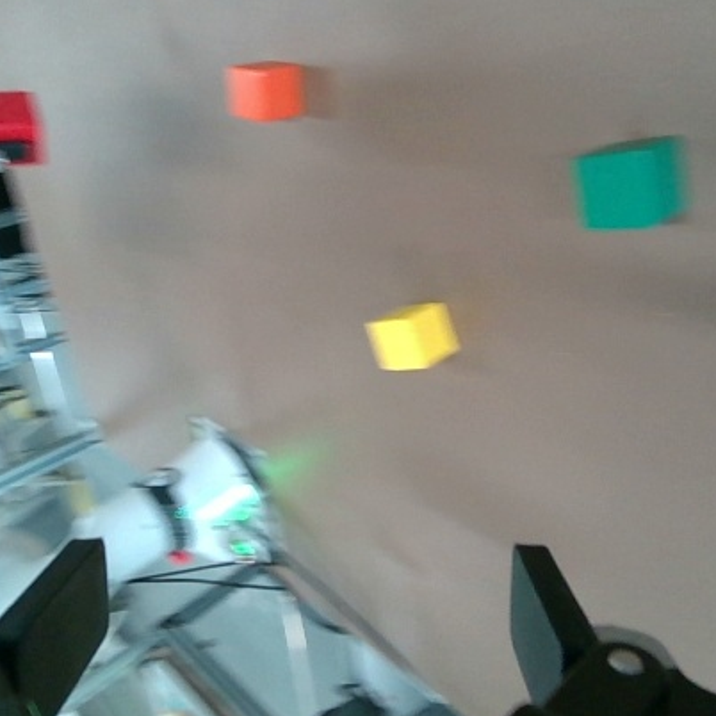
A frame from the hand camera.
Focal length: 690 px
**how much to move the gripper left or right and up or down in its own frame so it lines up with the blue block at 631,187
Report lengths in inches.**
Right: 7.1 in, then up: 4.0 in.

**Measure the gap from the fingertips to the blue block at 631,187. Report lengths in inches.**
Around 13.5 in.

